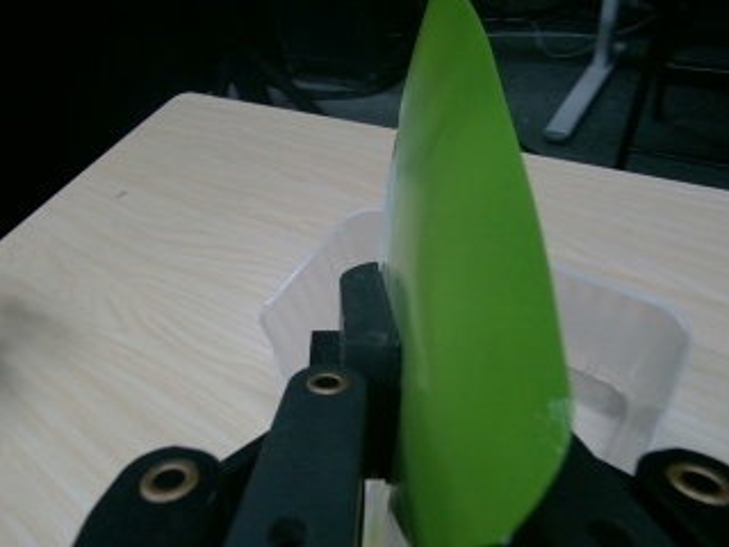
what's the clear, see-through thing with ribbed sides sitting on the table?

it's a plastic container, like an open tub or bin.

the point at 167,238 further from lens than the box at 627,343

Yes.

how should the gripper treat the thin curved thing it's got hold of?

grip it gently so it doesn't bend

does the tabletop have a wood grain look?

yes, a pale one

